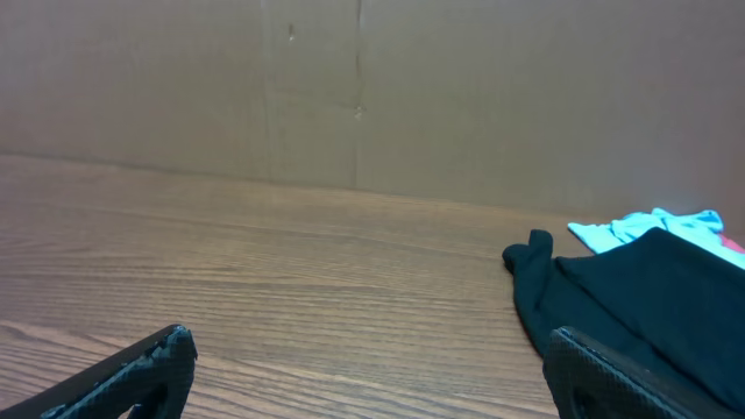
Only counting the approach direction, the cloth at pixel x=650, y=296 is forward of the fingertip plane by 10.0 in.
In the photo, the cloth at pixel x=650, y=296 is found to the right of the gripper.
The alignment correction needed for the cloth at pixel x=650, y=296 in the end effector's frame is 11.7 in right and 7.0 in down.
